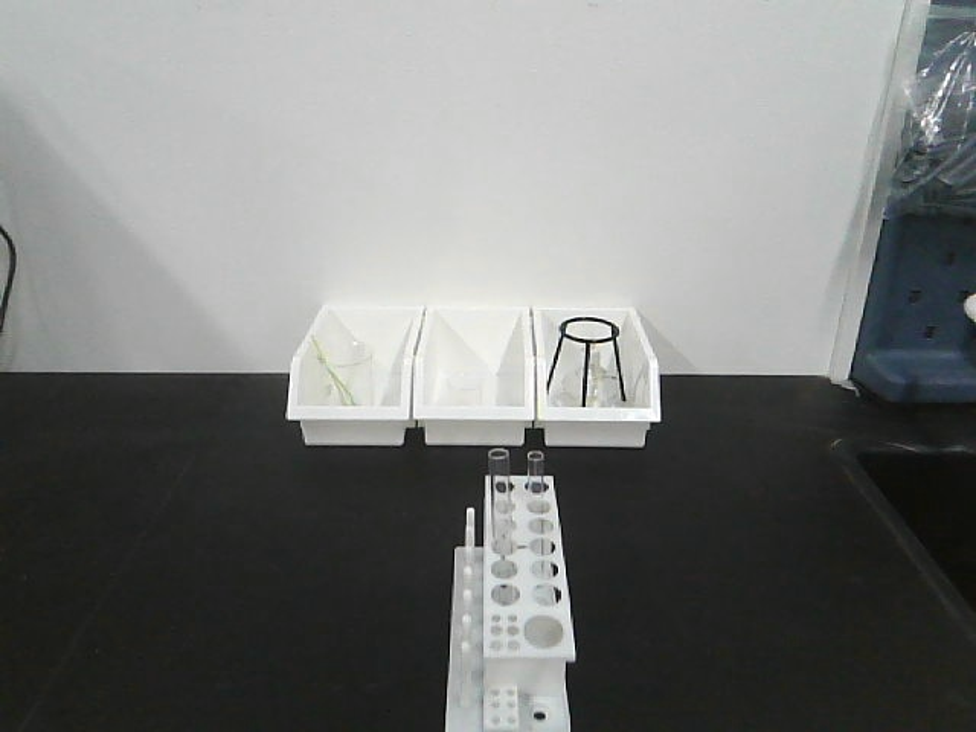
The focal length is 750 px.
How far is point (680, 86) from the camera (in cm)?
99.0
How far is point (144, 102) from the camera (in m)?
1.003
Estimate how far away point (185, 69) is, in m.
0.985
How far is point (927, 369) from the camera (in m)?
1.075
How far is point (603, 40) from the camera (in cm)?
96.4
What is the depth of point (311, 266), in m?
1.085
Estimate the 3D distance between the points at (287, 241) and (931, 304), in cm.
92.2
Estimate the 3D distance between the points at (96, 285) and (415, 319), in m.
0.472
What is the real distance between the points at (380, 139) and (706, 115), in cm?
43.9
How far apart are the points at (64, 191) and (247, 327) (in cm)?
30.6
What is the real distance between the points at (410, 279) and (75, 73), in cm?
51.3
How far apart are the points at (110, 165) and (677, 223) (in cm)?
79.3
